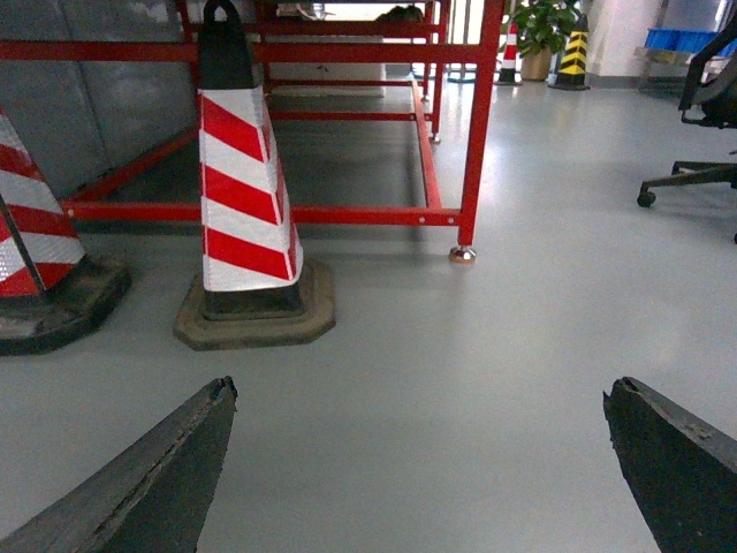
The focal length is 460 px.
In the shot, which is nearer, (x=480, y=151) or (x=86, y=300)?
(x=86, y=300)

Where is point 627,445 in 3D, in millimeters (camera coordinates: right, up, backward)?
(49, -31, -91)

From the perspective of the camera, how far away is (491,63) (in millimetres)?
1078

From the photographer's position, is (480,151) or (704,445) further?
(480,151)

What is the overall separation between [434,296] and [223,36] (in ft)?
2.42

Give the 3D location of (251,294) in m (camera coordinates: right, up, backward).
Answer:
(-0.280, -0.015, -1.041)

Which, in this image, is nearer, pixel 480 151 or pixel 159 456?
pixel 159 456

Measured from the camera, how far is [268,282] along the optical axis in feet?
3.39

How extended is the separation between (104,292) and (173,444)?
47.52 inches

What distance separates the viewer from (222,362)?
38.45 inches

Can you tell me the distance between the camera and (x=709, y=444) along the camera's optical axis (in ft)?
0.24

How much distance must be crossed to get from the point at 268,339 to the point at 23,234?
557 millimetres

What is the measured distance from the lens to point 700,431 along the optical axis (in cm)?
7.8

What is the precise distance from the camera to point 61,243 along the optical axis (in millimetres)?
1077

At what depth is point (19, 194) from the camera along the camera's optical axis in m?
0.96

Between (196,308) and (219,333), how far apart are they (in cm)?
12.4

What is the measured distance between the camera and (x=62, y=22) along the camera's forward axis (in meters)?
1.54

